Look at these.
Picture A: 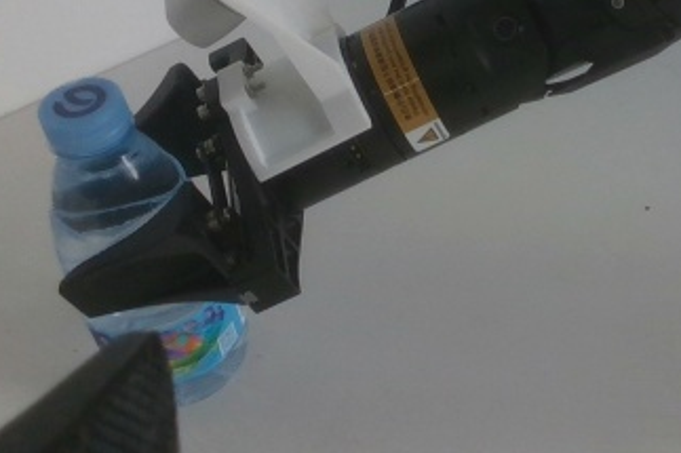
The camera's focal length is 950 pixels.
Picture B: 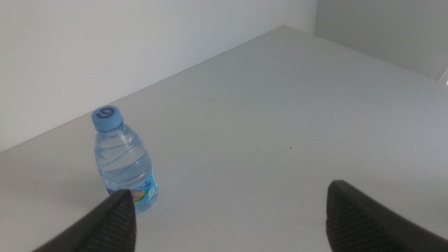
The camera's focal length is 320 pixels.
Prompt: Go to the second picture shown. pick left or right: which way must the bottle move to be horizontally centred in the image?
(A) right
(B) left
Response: A

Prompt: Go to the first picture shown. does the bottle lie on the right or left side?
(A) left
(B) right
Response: A

